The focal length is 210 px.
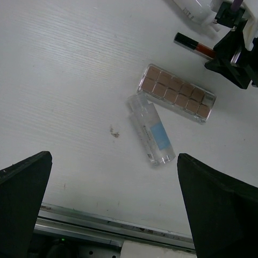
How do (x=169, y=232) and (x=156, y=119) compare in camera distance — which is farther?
(x=169, y=232)

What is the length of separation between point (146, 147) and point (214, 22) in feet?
0.727

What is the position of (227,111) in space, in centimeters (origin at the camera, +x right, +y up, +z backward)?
(17.4, 3.1, -37.6)

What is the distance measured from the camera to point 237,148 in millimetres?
383

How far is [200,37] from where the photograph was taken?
363mm

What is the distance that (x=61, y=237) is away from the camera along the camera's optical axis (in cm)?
33.3

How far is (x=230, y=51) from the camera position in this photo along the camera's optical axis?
24.2 cm

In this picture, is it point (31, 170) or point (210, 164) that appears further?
point (210, 164)

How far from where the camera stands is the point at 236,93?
378mm

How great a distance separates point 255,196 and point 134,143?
0.279m

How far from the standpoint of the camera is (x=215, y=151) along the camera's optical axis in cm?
37.6

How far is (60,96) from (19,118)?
0.236 ft

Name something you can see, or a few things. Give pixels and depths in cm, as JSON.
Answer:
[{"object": "blue label", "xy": [161, 136], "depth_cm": 31.8}]

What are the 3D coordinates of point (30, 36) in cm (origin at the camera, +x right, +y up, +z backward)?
(-15.1, 14.2, -31.8)

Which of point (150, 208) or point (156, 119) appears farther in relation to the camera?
point (150, 208)

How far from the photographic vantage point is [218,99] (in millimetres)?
373

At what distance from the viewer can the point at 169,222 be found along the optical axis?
1.201 ft

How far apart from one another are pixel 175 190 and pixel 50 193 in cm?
21.0
